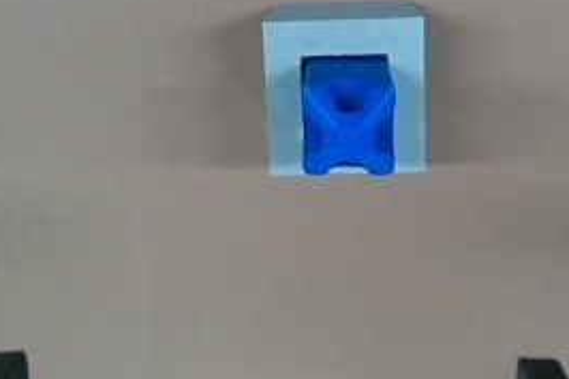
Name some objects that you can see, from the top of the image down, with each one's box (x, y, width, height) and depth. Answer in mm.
- light blue block: [263, 2, 163, 174], 459 mm
- blue plastic block: [302, 56, 94, 120], 419 mm

